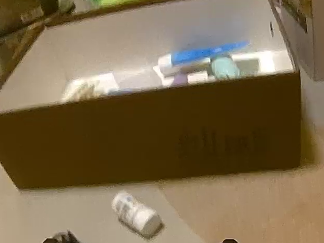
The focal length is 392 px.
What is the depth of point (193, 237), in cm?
36.1
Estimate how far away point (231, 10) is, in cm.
51.4
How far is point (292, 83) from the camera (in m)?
0.316
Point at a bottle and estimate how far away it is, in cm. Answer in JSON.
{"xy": [137, 213], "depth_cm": 36.9}
